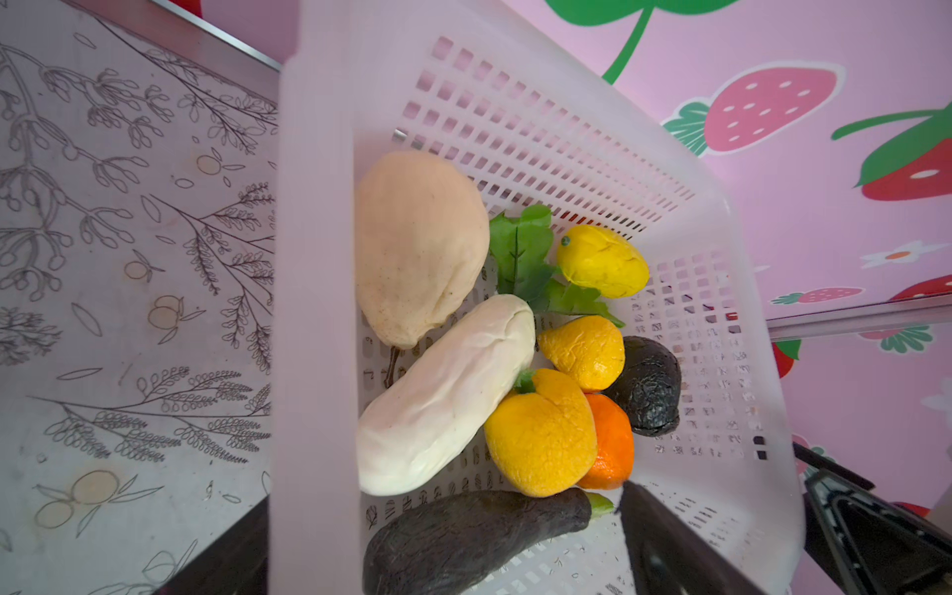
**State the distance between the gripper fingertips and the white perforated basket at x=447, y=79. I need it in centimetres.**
15.5 centimetres from the fingertips.

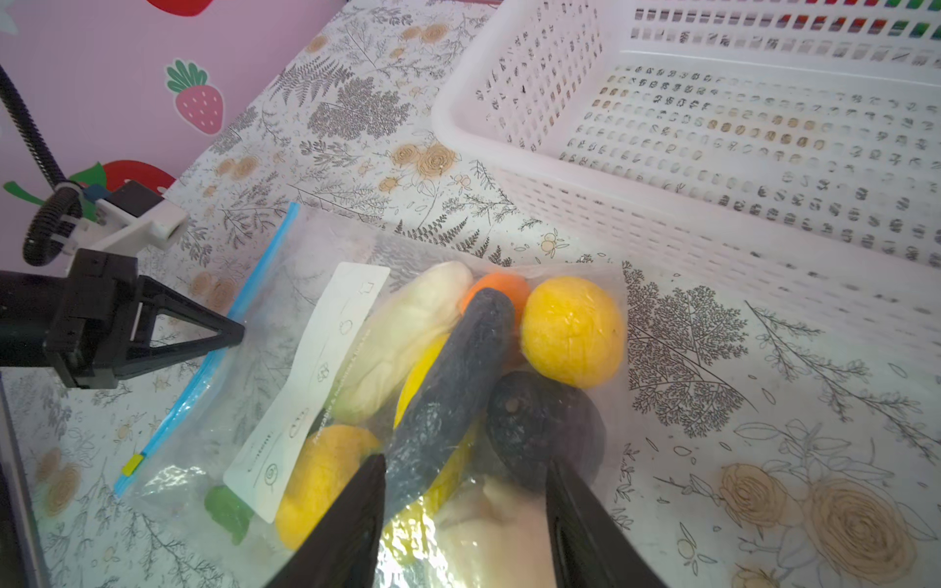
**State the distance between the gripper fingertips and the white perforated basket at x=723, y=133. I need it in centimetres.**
30.7 centimetres from the fingertips.

